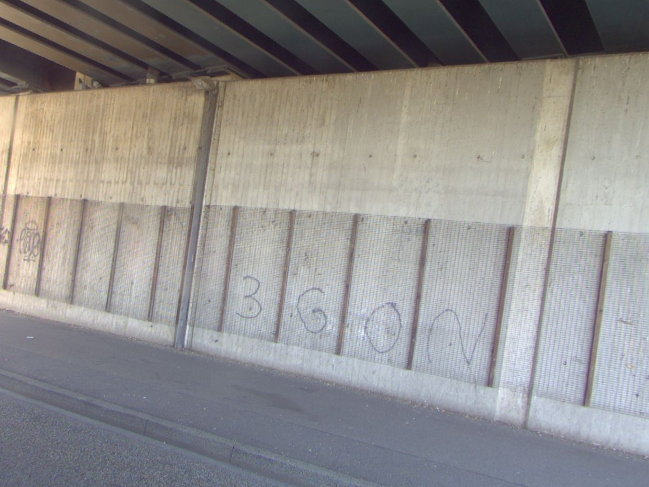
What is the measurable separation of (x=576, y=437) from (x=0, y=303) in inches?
439

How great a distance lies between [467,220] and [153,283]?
5.42 metres

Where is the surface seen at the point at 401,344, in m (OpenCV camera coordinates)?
(1.05, 1.35, 8.06)

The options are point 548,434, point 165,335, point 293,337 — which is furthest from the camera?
point 165,335

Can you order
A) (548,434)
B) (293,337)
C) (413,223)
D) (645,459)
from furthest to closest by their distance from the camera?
(293,337) > (413,223) > (548,434) > (645,459)

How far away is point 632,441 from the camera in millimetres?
6850

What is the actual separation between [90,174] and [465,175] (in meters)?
7.12

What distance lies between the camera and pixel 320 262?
8739 mm

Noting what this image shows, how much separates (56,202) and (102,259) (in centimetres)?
181

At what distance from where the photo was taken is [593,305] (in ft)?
23.6

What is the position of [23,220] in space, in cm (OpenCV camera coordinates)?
(-645, -49, 1174)

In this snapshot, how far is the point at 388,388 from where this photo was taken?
805 cm

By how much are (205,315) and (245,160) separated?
8.40ft

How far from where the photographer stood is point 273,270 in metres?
9.04

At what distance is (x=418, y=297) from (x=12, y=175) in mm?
9381

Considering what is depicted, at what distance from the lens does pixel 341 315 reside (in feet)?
27.8

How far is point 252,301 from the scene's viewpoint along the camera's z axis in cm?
914

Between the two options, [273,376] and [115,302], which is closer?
[273,376]

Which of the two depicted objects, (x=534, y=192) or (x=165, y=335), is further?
(x=165, y=335)

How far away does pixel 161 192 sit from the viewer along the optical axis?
33.5ft

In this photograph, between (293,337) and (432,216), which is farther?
(293,337)

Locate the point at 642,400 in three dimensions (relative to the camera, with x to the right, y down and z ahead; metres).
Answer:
(3.58, 1.73, 6.88)

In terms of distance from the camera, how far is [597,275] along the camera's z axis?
286 inches
